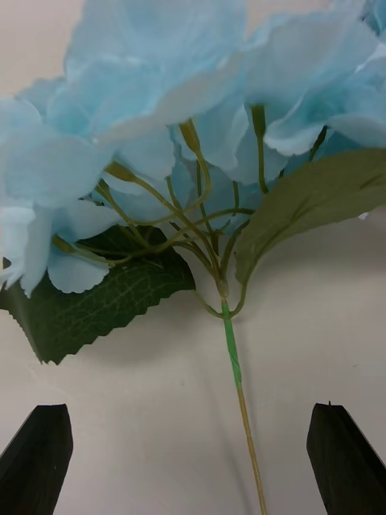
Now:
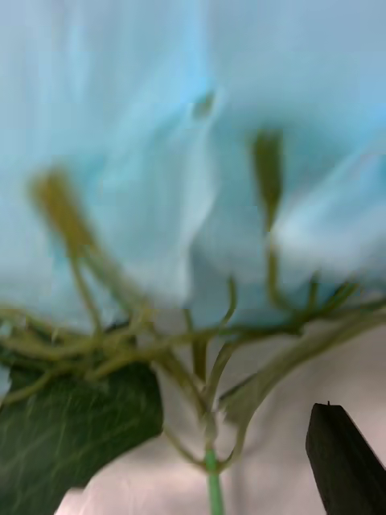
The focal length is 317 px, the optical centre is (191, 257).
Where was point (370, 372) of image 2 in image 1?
[319, 262]
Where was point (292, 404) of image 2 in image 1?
[272, 286]
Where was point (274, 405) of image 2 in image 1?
[261, 287]
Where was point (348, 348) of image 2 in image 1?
[305, 247]
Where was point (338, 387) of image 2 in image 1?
[300, 273]
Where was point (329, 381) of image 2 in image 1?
[294, 269]
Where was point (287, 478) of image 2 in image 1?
[271, 333]
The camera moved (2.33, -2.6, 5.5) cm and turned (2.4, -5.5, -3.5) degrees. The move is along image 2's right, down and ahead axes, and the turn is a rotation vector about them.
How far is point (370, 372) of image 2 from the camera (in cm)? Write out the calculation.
In image 1: (319, 262)
Lens distortion: small
Without the rotation = (319, 262) rotated by (-2.4, 5.5, 3.5) degrees = (355, 285)
Shift in y = 285 - 372 = -87 px
Pixels from centre = 285 - 257 = 28 px
Depth = (focal length * move down - pixels from centre * move ahead) / shift = (317 * (-2.6) - 28 * 5.5) / (-87) = (-824.2 - 154) / (-87) = -978.2 / (-87) = 11.2 cm
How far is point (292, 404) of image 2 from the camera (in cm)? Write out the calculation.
In image 1: (272, 286)
Lens distortion: small
Without the rotation = (272, 286) rotated by (-2.4, 5.5, 3.5) degrees = (303, 307)
Shift in y = 307 - 404 = -97 px
Pixels from centre = 307 - 257 = 50 px
Depth = (focal length * move down - pixels from centre * move ahead) / shift = (317 * (-2.6) - 50 * 5.5) / (-97) = (-824.2 - 275) / (-97) = -1099.2 / (-97) = 11.3 cm
